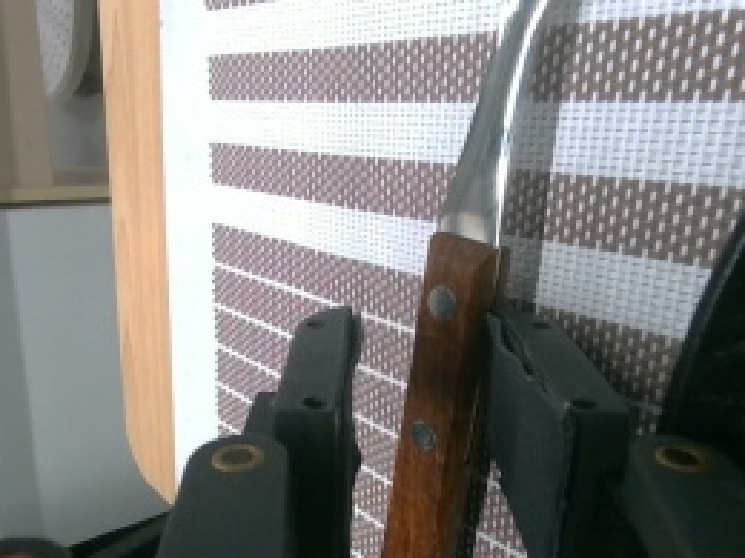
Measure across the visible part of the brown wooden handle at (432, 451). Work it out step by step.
Actual size ≈ 1.3 cm
Edge pixels: (400, 446), (471, 457)
Size in the image = √((471 − 400)² + (457 − 446)²) = 72 px
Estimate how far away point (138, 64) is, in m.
0.24
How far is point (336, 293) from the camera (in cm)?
14.9
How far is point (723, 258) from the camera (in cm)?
6.6
